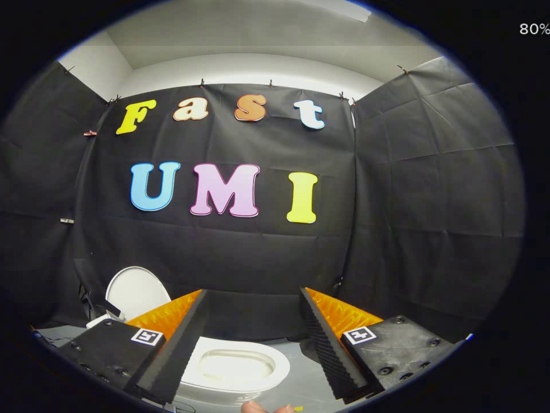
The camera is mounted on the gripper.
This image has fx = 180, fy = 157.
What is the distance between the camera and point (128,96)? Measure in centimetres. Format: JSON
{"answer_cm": 84.1}
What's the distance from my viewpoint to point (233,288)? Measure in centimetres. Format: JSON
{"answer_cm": 93.2}
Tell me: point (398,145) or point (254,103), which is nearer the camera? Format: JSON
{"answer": "point (398,145)"}
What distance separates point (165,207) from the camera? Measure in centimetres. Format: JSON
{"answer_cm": 90.0}
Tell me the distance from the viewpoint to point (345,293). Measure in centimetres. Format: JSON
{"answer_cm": 97.1}
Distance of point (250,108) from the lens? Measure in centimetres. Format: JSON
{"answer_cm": 98.4}
